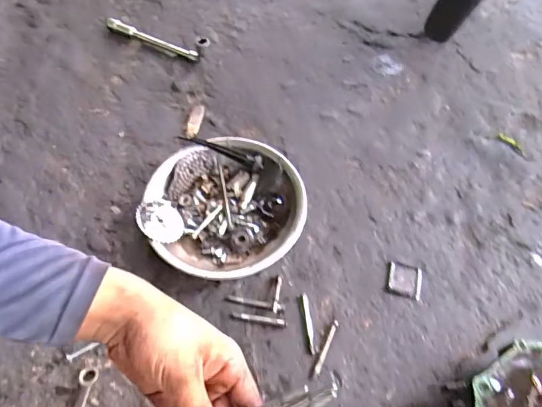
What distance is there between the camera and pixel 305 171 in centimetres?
65.0

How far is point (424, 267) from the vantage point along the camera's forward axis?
0.561 metres

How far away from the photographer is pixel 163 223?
1.852 feet

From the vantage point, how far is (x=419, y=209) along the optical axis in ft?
1.993

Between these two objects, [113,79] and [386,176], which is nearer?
[386,176]

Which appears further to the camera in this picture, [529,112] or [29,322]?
[529,112]

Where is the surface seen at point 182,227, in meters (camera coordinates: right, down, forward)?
(-0.117, 0.032, 0.572)

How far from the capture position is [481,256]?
1.870 feet

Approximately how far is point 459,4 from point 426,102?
176mm

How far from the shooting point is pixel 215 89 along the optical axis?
74.1 centimetres

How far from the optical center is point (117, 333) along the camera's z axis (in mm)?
324

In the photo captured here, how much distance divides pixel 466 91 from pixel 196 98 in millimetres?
459

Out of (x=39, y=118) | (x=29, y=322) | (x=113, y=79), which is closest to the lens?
(x=29, y=322)

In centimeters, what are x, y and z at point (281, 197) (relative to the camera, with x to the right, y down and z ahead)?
(1.4, -0.8, 58.9)

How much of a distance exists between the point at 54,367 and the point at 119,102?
16.81 inches

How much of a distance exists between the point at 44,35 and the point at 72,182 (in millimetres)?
367

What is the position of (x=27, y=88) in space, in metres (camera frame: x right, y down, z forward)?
(-0.411, -0.194, 0.714)

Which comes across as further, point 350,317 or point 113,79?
point 113,79

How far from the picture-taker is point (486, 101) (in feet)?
2.373

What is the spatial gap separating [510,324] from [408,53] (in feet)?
1.637

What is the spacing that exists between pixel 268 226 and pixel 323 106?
245 millimetres

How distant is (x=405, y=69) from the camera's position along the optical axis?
76.8 centimetres

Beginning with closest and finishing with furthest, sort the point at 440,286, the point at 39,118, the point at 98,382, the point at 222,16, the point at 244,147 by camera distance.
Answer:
the point at 98,382, the point at 440,286, the point at 244,147, the point at 39,118, the point at 222,16
